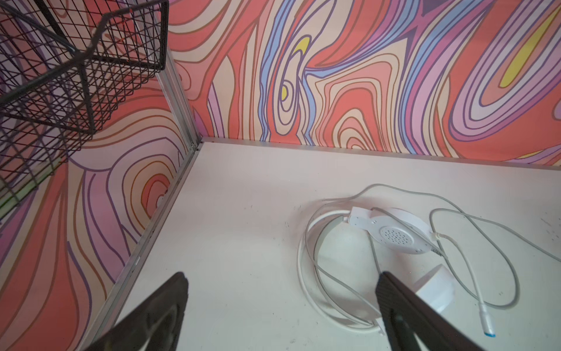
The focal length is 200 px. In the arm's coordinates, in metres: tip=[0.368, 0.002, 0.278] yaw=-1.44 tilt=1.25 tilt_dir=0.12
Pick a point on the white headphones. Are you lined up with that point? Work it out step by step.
White headphones: pixel (394, 235)
Where the gripper would land if it went straight down: (274, 350)
Error right in the image: about 0.204 m
Error up in the image: about 0.134 m
Image right, in the arm's axes = (cos(yaw), sin(yaw)) = (cos(-1.44), sin(-1.44)) = (0.130, -0.991)
Image up, in the arm's axes = (-sin(yaw), cos(yaw)) = (0.991, 0.130)
Move = error right * image right + error up * image up = 0.204 * (0.130, -0.991) + 0.134 * (0.991, 0.130) = (0.159, -0.185) m
Goal = tip + move = (0.368, 0.002) + (0.159, -0.185) = (0.527, -0.183) m
Distance to move = sqrt(0.159^2 + (-0.185)^2) = 0.244 m
Lined up (within 0.02 m)? 0.244 >= 0.02, so no
